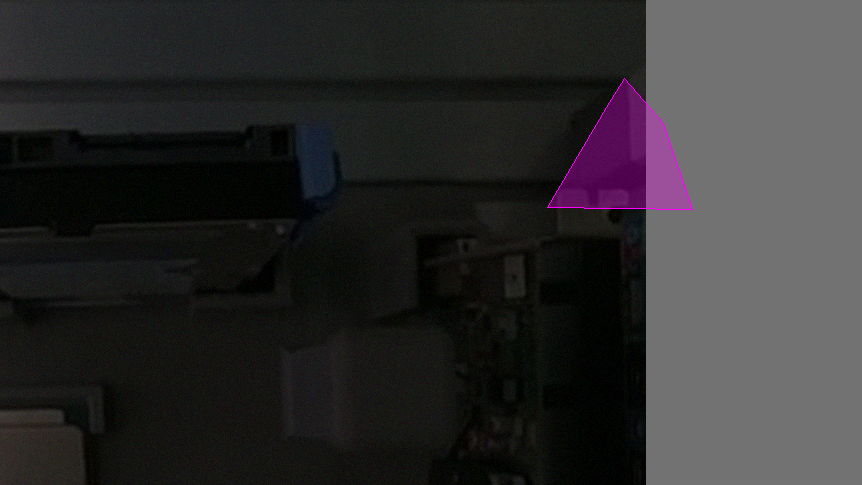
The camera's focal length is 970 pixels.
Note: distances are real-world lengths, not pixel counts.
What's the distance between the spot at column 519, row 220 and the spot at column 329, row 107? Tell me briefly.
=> Close to 8.5 cm.
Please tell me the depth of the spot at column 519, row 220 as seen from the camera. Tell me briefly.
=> Somewhere near 39.4 cm.
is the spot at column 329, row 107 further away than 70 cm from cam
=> no
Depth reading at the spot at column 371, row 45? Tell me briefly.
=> I'd say 39.5 cm.
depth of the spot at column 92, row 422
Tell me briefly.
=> Close to 33.7 cm.
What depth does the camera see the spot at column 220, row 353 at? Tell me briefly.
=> Close to 35.9 cm.
